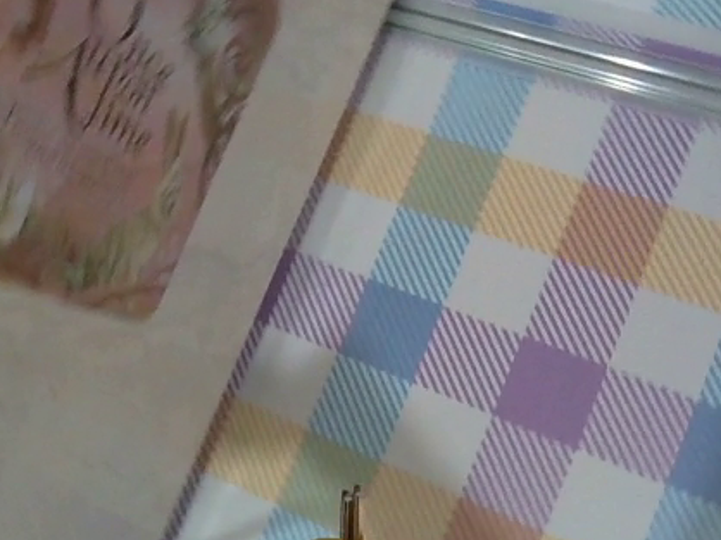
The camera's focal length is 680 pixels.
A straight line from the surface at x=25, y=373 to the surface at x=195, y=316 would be 7.3 inches long.
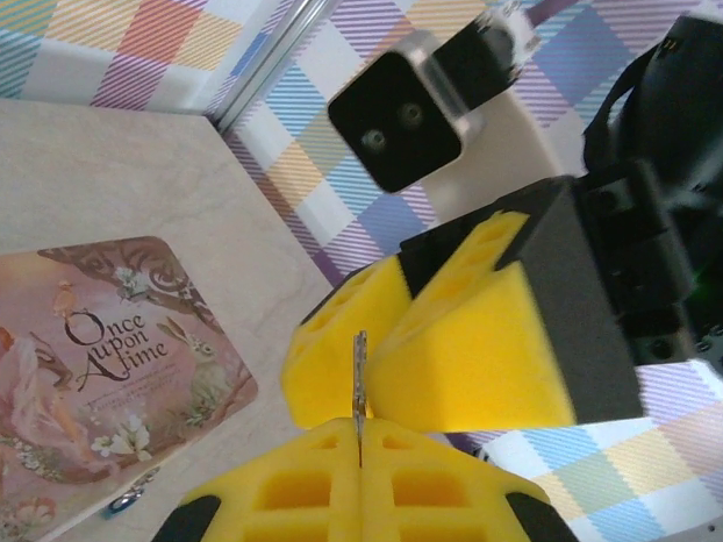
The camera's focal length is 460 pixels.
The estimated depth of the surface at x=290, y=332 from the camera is 23.9 inches.
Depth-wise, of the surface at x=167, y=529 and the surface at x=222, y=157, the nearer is the surface at x=167, y=529.
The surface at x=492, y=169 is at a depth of 6.4 inches.
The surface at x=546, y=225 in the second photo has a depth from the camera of 4.0 inches.
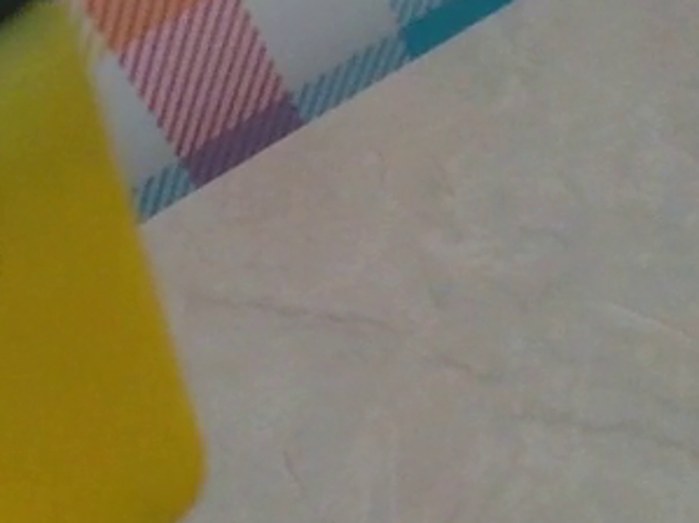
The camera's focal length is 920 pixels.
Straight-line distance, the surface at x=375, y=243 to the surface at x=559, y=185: 3.7 inches.
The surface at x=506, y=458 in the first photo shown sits 26.7 inches from the camera.
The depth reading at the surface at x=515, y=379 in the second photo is 3.5 inches.
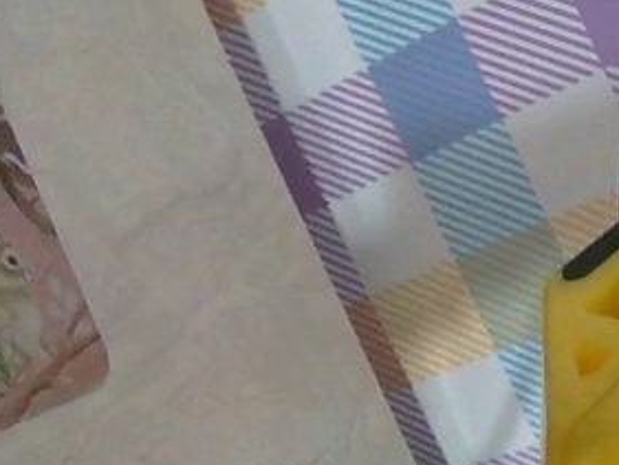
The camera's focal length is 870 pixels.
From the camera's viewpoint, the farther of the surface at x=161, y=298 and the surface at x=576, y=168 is the surface at x=576, y=168.
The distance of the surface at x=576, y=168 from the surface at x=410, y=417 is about 10.7 inches.
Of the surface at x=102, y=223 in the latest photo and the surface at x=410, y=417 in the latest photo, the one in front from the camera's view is the surface at x=102, y=223 in the latest photo.
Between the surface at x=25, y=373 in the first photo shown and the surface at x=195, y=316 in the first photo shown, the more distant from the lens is the surface at x=195, y=316 in the first photo shown.
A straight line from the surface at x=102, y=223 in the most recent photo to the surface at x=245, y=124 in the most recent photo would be 7.8 inches long.
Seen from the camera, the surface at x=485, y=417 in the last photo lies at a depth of 29.1 inches.
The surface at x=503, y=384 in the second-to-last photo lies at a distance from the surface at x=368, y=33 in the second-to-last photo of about 13.1 inches.
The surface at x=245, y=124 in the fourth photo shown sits 27.2 inches from the camera.
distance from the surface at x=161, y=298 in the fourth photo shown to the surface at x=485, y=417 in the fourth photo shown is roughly 13.3 inches
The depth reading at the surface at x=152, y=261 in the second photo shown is 15.7 inches.
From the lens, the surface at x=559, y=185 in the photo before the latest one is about 17.9 inches away.
